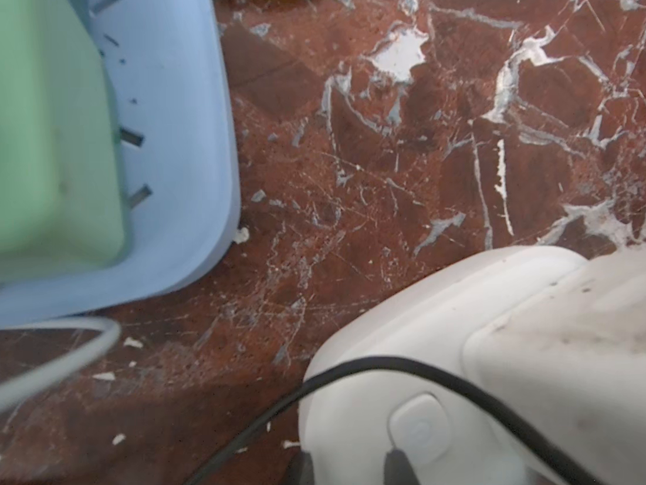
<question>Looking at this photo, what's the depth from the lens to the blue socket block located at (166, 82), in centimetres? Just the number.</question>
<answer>9.4</answer>
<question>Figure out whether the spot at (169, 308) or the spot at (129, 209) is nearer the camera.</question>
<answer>spot at (129, 209)</answer>
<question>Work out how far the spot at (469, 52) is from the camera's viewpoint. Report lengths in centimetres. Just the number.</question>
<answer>13.7</answer>
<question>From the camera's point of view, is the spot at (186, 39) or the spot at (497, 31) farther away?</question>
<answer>spot at (497, 31)</answer>
